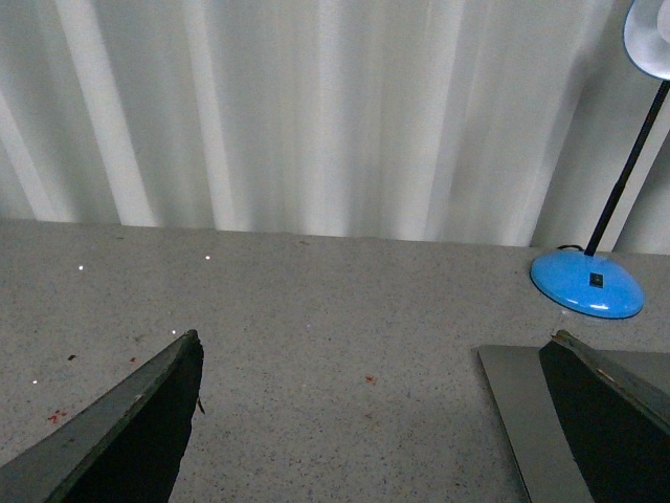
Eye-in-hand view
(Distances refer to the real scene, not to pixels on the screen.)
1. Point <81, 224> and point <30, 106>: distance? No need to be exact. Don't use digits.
eighteen centimetres
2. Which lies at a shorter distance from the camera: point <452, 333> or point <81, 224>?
point <452, 333>
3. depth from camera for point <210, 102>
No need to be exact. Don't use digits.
fifty-six centimetres
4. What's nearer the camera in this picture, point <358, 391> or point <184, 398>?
point <184, 398>
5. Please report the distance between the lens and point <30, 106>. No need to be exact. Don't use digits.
fifty-nine centimetres
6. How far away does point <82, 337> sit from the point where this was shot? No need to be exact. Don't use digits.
forty-five centimetres
